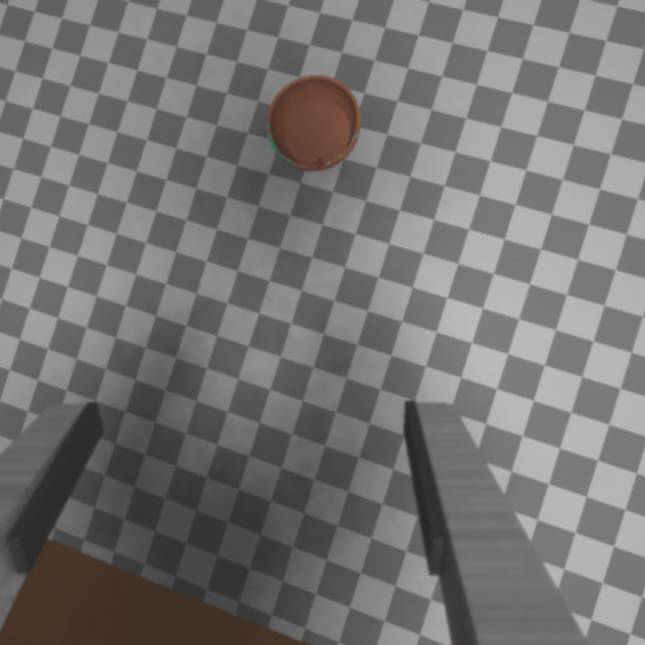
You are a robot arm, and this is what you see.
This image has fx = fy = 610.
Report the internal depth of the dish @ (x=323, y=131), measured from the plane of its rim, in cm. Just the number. 1.6
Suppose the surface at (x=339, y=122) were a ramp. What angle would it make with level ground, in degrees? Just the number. 0
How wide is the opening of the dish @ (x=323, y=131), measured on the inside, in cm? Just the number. 4.8
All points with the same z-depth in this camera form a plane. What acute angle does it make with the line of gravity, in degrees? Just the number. 82
